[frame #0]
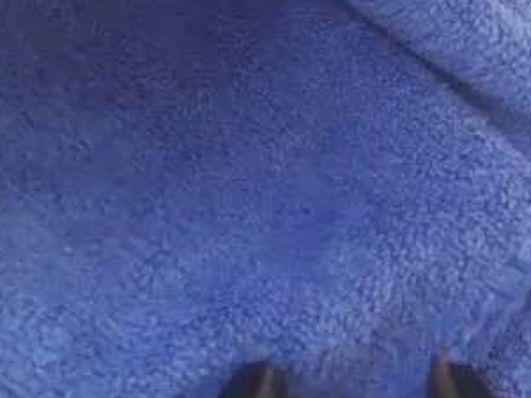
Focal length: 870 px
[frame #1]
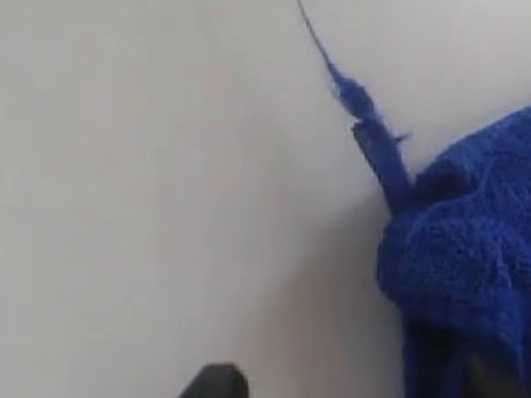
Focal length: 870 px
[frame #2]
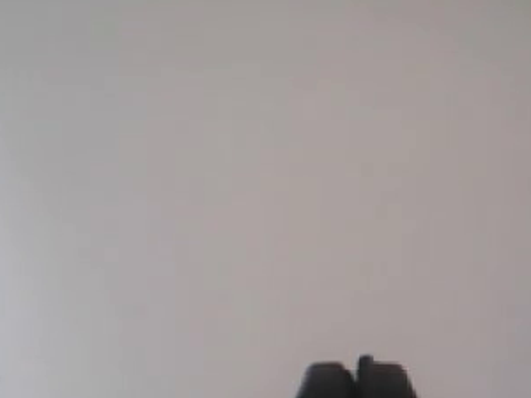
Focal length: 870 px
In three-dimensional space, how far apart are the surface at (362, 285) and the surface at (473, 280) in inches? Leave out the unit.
1.5

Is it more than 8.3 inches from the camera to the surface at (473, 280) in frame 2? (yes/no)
Yes

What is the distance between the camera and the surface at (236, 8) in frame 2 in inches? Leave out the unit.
17.2

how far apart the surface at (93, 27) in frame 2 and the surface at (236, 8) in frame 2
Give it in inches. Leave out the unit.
2.8

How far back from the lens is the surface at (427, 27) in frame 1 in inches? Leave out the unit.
8.3

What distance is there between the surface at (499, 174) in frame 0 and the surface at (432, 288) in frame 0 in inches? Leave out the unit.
1.0

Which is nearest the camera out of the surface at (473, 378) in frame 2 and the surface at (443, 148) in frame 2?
surface at (473, 378) in frame 2

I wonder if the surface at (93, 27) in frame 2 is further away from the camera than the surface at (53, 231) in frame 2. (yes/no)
Yes

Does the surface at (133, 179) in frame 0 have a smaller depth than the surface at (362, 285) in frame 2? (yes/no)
Yes

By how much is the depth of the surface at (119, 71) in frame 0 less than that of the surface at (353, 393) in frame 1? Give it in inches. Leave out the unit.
1.4

